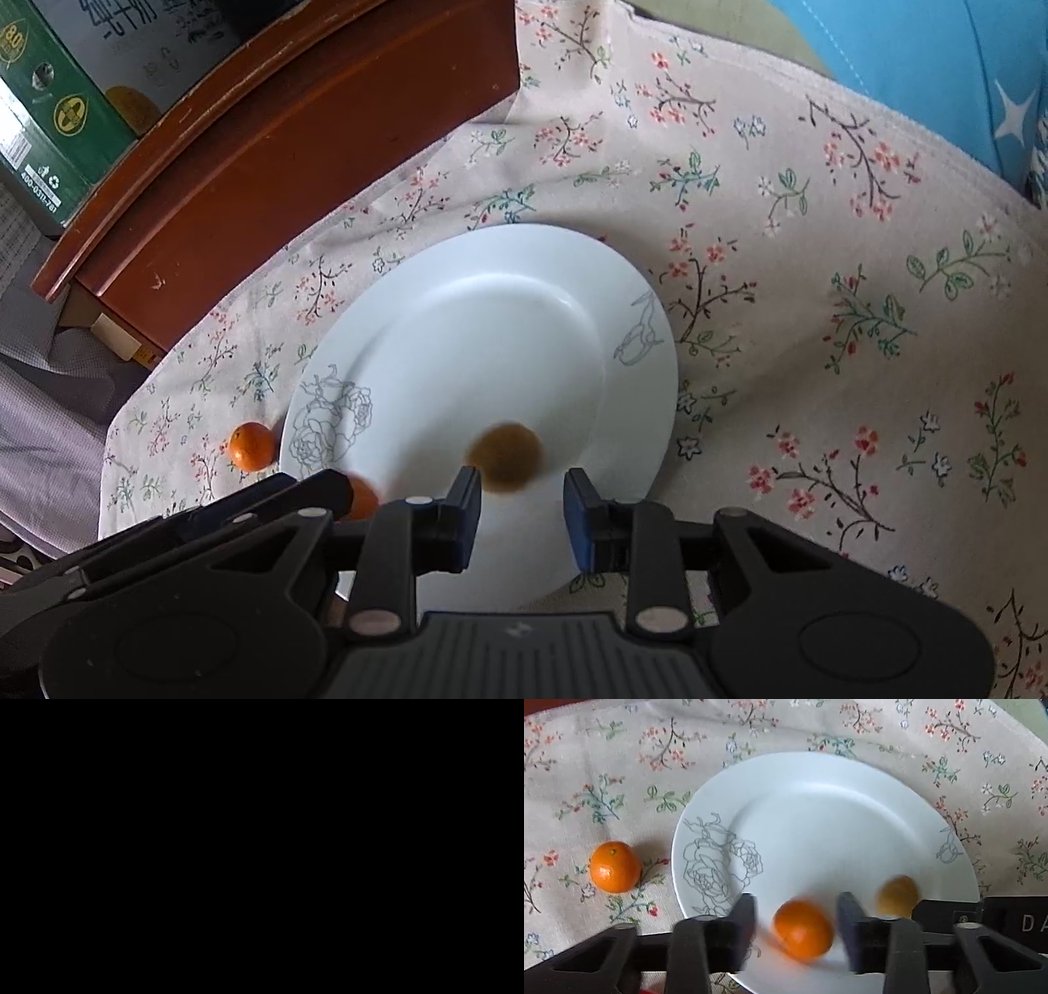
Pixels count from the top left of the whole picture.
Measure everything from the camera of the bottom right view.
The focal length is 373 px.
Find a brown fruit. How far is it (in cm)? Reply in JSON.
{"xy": [897, 897], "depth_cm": 21.4}
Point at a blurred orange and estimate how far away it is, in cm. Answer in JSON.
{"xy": [803, 934], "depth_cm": 17.9}
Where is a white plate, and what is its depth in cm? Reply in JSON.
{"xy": [847, 807], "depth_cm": 28.0}
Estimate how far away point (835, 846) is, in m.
0.251
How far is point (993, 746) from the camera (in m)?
0.307
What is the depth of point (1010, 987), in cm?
6.1
